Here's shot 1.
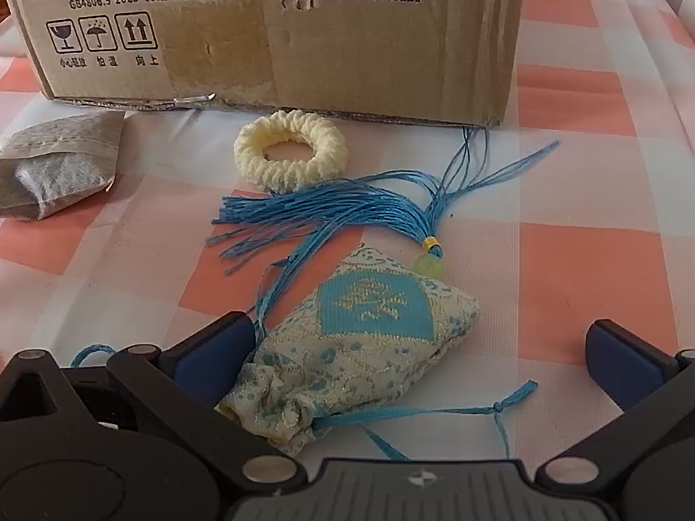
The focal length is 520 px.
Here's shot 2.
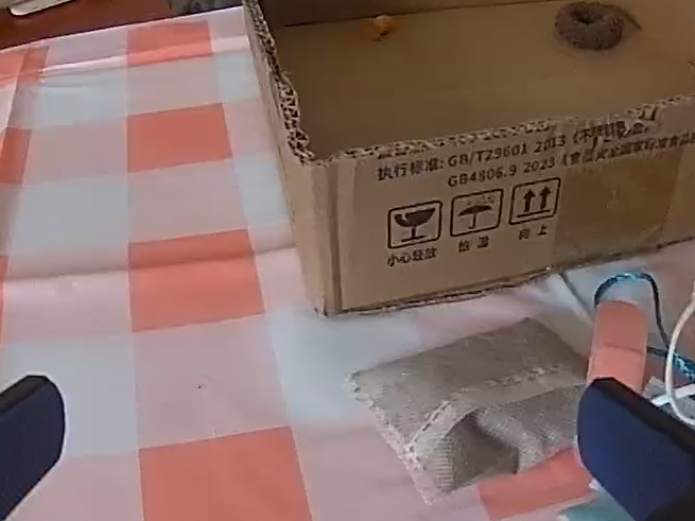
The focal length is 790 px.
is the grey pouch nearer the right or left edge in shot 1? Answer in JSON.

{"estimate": "left"}

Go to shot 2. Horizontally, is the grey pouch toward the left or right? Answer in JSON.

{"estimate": "right"}

